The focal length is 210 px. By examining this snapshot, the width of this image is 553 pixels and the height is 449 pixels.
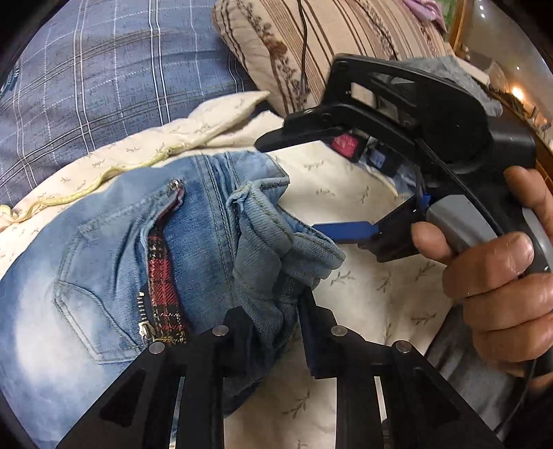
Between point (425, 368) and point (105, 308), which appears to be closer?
point (425, 368)

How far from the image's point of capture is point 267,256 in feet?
0.32

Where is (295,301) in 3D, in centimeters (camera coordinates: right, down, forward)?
(1.1, 3.6, 10.8)

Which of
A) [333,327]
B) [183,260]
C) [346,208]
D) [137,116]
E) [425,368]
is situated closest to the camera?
[425,368]

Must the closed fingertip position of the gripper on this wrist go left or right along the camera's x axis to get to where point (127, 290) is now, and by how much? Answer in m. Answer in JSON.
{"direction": "left", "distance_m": 0.089}

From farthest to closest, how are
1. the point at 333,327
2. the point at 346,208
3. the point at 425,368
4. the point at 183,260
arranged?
the point at 346,208, the point at 183,260, the point at 333,327, the point at 425,368

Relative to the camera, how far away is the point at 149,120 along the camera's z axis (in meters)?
0.28

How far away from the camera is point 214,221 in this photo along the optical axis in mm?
123

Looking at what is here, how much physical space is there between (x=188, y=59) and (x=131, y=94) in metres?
0.12

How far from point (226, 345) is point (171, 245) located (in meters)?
0.07

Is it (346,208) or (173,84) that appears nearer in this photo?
(346,208)

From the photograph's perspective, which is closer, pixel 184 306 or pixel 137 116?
pixel 184 306

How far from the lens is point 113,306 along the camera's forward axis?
0.10 metres

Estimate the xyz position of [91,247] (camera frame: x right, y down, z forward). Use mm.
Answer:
(-129, 10, 109)

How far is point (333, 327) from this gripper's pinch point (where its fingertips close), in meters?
0.05

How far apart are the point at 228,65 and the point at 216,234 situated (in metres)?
0.38

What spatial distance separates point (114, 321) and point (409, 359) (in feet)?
0.51

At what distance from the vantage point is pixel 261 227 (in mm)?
95

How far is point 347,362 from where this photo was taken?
0.06 metres

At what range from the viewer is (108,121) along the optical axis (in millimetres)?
232

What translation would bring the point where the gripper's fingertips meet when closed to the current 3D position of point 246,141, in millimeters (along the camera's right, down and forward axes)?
(-31, -137, 90)

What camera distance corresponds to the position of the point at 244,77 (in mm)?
346

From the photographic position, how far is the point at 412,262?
6.37 inches

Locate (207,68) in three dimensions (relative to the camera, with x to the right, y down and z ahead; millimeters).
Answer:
(-125, -307, 293)

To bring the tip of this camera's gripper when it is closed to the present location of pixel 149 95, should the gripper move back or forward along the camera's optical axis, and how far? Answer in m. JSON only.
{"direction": "forward", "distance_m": 0.127}

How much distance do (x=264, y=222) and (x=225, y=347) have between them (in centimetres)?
5.7

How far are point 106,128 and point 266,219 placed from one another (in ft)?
1.15
